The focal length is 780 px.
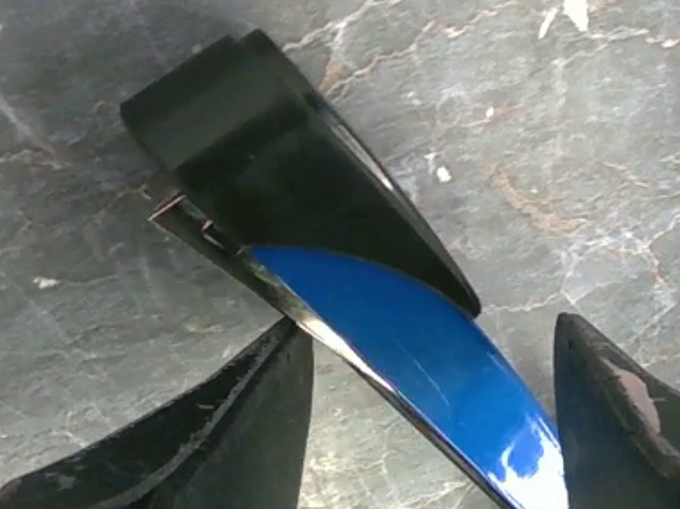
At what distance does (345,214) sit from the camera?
0.417 ft

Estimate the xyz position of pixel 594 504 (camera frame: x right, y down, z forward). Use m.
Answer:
(0.035, 0.035, 0.105)

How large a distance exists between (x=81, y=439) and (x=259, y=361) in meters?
0.058

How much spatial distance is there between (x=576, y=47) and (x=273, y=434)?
0.099 metres

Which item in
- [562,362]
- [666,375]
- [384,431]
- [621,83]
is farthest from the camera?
[666,375]

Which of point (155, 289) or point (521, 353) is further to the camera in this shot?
point (521, 353)

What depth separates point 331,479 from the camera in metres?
0.183

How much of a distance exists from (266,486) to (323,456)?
0.238ft

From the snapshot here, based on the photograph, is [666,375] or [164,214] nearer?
[164,214]

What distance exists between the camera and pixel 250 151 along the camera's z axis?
4.73 inches

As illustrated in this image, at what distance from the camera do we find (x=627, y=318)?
0.194m

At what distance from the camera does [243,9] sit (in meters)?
0.130

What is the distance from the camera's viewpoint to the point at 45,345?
0.145 m

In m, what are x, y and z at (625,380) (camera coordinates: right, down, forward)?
(0.039, 0.017, 0.102)

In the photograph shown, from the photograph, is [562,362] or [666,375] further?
[666,375]

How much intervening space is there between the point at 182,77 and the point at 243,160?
17 millimetres

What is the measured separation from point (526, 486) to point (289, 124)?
84mm

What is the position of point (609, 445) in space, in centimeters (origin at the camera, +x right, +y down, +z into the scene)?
(3.4, 2.4, 9.5)

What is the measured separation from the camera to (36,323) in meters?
0.143

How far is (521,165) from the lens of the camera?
0.532 feet

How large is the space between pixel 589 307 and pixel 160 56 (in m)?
0.117

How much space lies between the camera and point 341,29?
0.448 feet

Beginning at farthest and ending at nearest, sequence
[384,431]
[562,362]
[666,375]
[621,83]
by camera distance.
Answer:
[666,375], [384,431], [621,83], [562,362]
